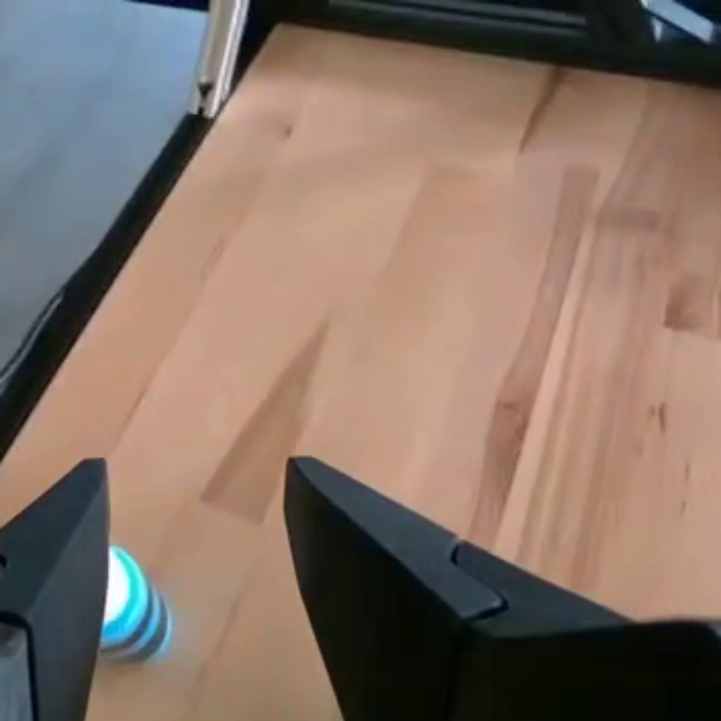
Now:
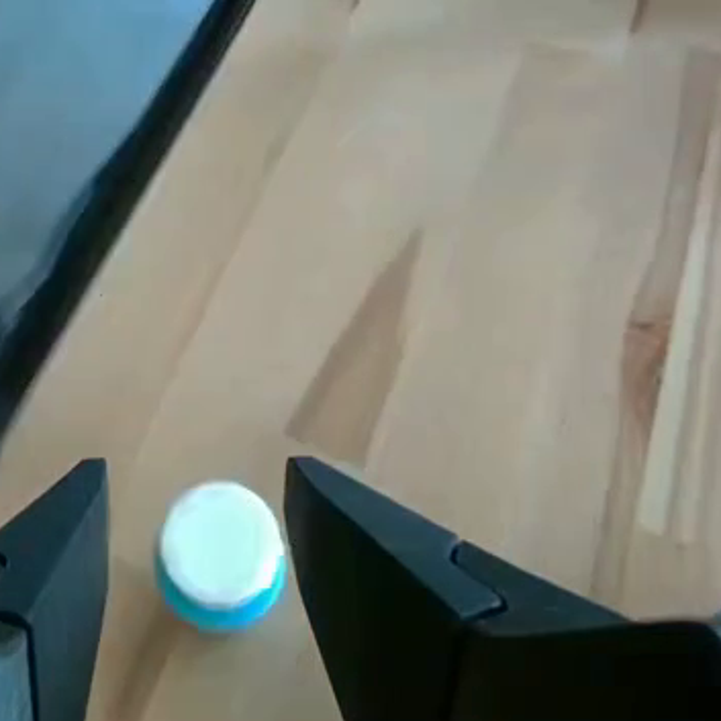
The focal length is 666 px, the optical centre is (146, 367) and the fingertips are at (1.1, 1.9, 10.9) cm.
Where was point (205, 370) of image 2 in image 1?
[141, 443]
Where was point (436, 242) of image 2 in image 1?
[340, 332]
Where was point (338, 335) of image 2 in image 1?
[250, 415]
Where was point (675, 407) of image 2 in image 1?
[528, 483]
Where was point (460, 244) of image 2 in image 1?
[360, 334]
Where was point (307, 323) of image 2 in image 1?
[227, 404]
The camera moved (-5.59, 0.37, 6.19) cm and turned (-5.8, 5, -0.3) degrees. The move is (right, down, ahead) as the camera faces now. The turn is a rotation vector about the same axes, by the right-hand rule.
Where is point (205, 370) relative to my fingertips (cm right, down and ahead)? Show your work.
Match in image 1: (141, 443)
Lens distortion: small
Without the rotation = (141, 443) rotated by (5.8, -5, 0.3) degrees = (83, 375)
Disparity in x = 83 − 205 = -122 px
Pixels from centre = 83 − 146 = -63 px
Depth = (focal length × move right − pixels from centre × move ahead) / disparity = (666 × (-5.59) − (-63) × 6.19) / (-122) = (-3722.94 − (-389.97)) / (-122) = -3332.97 / (-122) = 27.3 cm
Right of the camera = (x − centre x) × depth / focal length = (205 − 146) × 27.3 / 666 = 2.4 cm
Down from the camera = (y − centre y) × depth / focal length = (370 − 367) × 27.3 / 666 = 0.1 cm
Offset = (right, down, depth) − fingertips = (2.4, 0.1, 27.3) − (1.1, 1.9, 10.9) = (1.3, -1.8, 16.4) cm
Is that point where the fingertips would close? no
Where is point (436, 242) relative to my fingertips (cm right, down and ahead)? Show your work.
Match in image 1: (340, 332)
Lens distortion: small
Without the rotation = (340, 332) rotated by (5.8, -5, 0.3) degrees = (280, 266)
Disparity in x = 280 − 436 = -156 px
Pixels from centre = 280 − 146 = 134 px
Depth = (focal length × move right − pixels from centre × move ahead) / disparity = (666 × (-5.59) − 134 × 6.19) / (-156) = (-3722.94 − 829.46) / (-156) = -4552.4 / (-156) = 29.2 cm
Right of the camera = (x − centre x) × depth / focal length = (436 − 146) × 29.2 / 666 = 12.7 cm
Down from the camera = (y − centre y) × depth / focal length = (242 − 367) × 29.2 / 666 = -5.5 cm
Offset = (right, down, depth) − fingertips = (12.7, -5.5, 29.2) − (1.1, 1.9, 10.9) = (11.6, -7.4, 18.3) cm
Is that point where the fingertips would close? no
